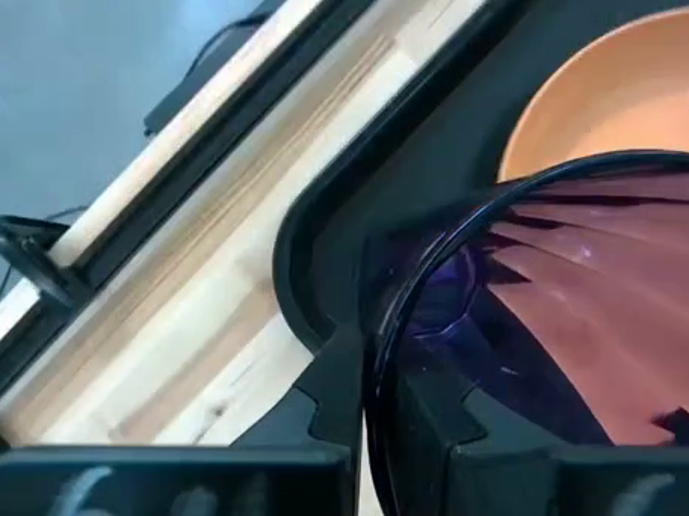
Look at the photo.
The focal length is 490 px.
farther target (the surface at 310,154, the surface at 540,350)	surface at 310,154
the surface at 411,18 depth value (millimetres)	321
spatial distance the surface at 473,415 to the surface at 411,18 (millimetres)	312
